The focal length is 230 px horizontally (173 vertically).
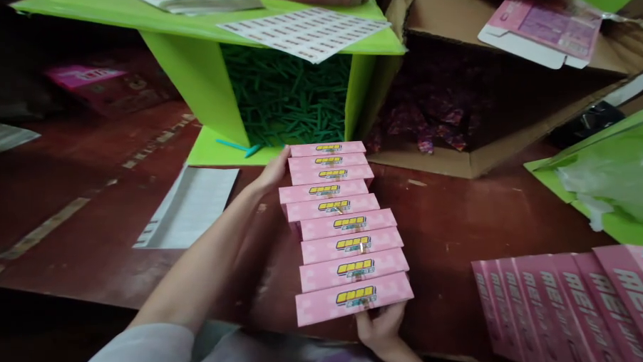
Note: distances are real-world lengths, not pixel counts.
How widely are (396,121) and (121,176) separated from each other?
68.7cm

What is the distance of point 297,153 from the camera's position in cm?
39.6

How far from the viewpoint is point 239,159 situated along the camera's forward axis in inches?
23.53

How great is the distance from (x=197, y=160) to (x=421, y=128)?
2.001 ft

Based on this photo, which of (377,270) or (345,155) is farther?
(345,155)

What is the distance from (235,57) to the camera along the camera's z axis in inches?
23.47

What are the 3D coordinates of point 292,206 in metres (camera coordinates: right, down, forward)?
(-0.038, 0.046, 0.332)

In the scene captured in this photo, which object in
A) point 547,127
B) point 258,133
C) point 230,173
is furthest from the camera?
point 258,133

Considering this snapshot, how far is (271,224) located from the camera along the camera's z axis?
51.3cm

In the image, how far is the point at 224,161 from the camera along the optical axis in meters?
0.594

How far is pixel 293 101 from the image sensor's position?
66.9 centimetres

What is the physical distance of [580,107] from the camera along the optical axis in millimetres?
310

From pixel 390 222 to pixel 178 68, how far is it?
0.526 m

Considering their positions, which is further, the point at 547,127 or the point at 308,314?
the point at 547,127

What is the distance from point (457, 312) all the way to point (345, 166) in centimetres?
43.5

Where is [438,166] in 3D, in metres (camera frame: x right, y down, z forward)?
(0.334, -0.054, 0.598)

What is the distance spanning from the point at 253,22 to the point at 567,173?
91.8cm

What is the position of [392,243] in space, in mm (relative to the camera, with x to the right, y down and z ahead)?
(95, 111, 297)

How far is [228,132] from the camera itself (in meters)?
0.594

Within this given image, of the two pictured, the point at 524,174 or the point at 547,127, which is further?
the point at 524,174

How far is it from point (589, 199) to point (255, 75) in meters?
1.051

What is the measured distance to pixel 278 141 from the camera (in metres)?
0.634

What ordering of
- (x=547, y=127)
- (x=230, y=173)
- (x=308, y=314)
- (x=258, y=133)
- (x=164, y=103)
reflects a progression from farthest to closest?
(x=164, y=103)
(x=258, y=133)
(x=230, y=173)
(x=547, y=127)
(x=308, y=314)
